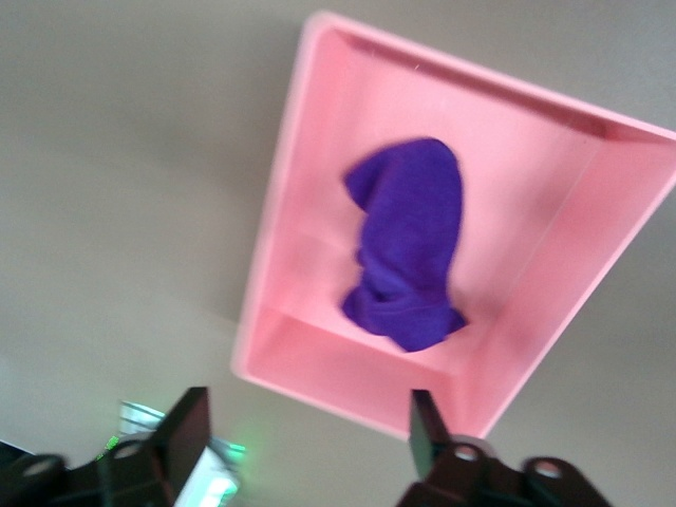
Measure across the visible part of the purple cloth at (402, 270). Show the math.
Real span ≈ 20.3 cm
Edges: (399, 143), (404, 350)
Span in pixels = √((404 - 399)² + (350 - 143)²) = 207 px
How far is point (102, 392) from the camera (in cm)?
62.7
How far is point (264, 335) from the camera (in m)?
0.44
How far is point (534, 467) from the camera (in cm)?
10.2
